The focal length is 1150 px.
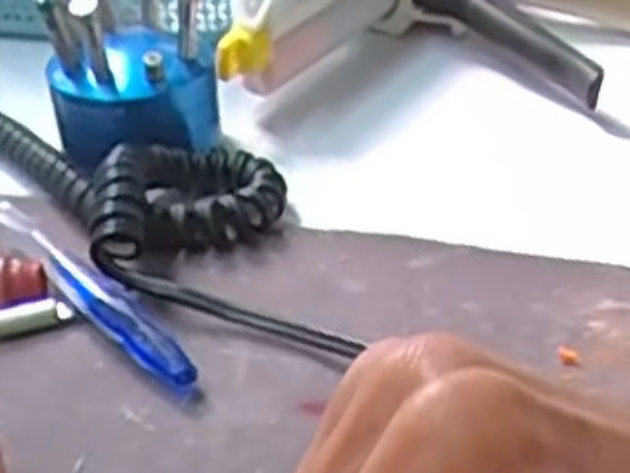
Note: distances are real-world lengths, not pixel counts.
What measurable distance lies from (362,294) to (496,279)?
41 mm

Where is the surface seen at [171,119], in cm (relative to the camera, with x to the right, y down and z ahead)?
(-5.0, -4.1, 40.9)

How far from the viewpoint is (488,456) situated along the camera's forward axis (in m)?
0.13

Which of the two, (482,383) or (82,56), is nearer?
(482,383)

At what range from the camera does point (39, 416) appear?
310 millimetres

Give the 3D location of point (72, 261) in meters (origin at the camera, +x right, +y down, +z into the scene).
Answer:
(-0.073, 0.008, 0.354)

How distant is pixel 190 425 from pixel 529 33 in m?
0.23

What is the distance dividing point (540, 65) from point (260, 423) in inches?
8.67

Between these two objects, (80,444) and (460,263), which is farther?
(460,263)

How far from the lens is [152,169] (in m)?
0.39

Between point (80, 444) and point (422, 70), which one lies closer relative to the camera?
point (80, 444)

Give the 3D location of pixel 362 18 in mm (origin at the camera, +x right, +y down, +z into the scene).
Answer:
(21, -97, 517)

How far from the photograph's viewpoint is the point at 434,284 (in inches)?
13.87

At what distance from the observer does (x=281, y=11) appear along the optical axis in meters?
0.43

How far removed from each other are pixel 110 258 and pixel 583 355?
0.14m

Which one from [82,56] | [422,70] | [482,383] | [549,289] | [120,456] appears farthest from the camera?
[422,70]

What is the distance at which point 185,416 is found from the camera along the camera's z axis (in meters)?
0.31

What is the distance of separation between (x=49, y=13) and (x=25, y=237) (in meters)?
0.08

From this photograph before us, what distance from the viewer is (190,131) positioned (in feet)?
1.37

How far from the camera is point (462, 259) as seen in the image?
0.36 meters

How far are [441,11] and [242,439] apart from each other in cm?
25.0

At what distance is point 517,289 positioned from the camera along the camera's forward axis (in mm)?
346

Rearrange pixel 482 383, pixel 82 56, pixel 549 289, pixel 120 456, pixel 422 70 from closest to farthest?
pixel 482 383
pixel 120 456
pixel 549 289
pixel 82 56
pixel 422 70
